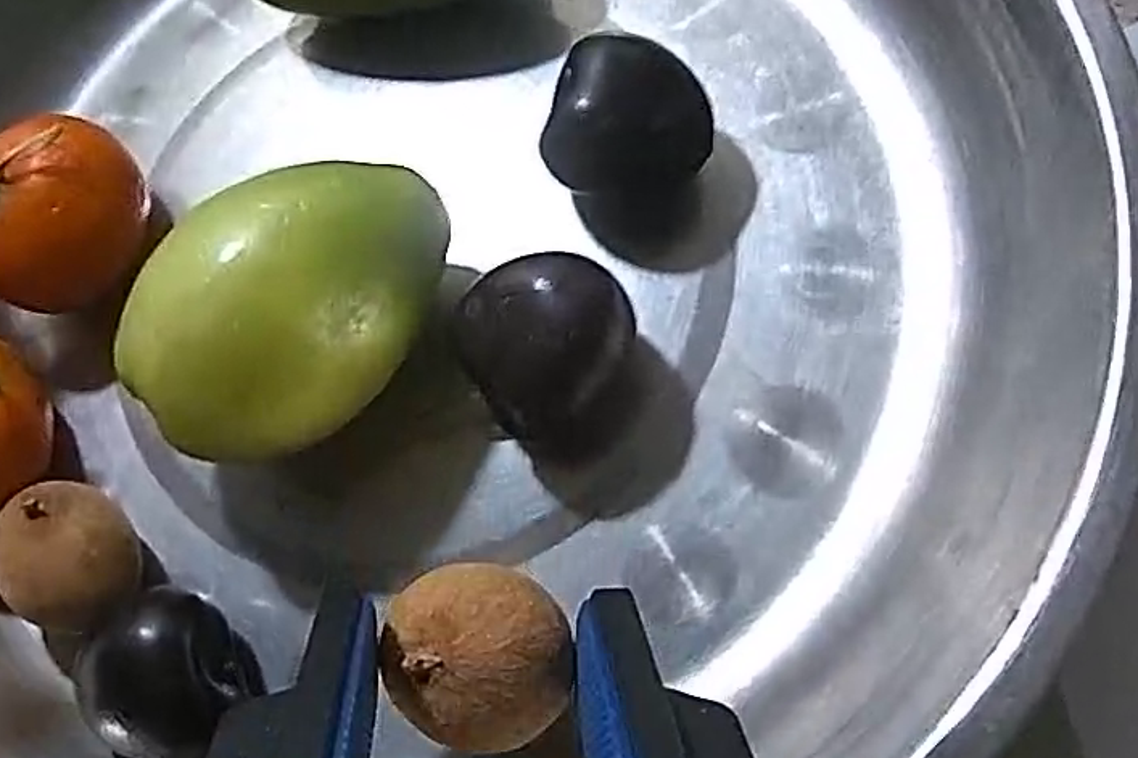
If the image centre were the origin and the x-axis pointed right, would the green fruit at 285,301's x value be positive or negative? negative
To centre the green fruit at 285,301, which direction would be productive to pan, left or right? left
